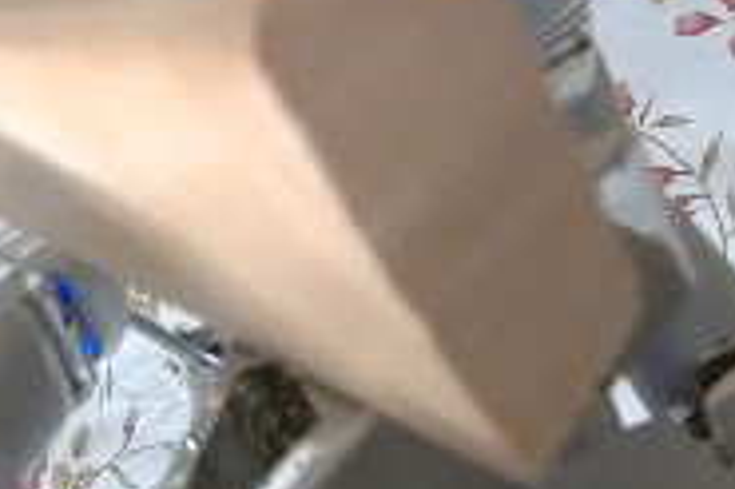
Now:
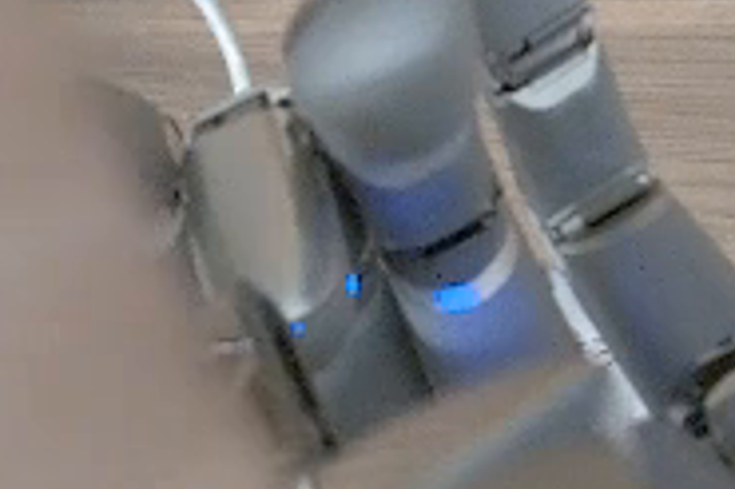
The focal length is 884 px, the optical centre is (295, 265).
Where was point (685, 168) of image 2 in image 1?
out of view
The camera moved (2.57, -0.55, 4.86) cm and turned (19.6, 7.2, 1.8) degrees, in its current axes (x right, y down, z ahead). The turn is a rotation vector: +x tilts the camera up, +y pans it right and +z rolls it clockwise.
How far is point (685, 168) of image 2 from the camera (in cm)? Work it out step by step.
In image 1: out of view, so can't triangulate
Estimated depth ≈ 38.1 cm
